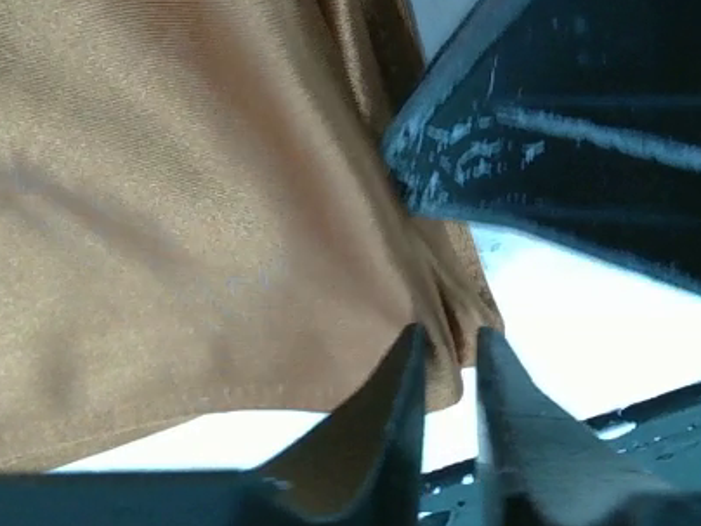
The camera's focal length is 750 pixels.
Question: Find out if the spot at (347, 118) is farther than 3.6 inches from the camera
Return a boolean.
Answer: true

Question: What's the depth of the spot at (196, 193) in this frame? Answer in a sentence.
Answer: Along the camera's viewing axis, the spot at (196, 193) is 6.2 inches out.

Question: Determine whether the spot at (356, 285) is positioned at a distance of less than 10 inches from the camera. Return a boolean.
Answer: true

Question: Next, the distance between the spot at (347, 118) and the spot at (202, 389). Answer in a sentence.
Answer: Measured in 3D, the distance from the spot at (347, 118) to the spot at (202, 389) is 3.3 inches.

